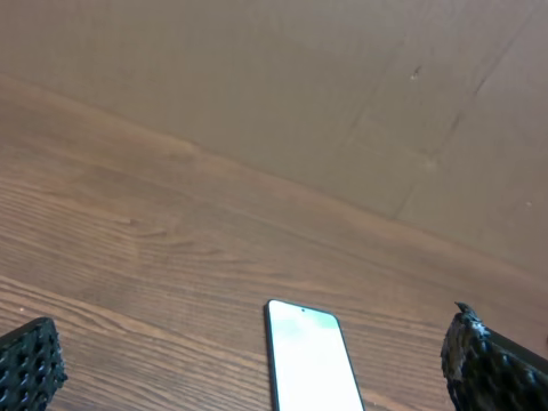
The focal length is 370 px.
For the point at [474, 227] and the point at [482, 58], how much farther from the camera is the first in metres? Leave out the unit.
0.129

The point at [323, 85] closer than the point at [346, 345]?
No

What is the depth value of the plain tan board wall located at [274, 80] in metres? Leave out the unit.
0.565

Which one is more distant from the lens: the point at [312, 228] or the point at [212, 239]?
point at [312, 228]

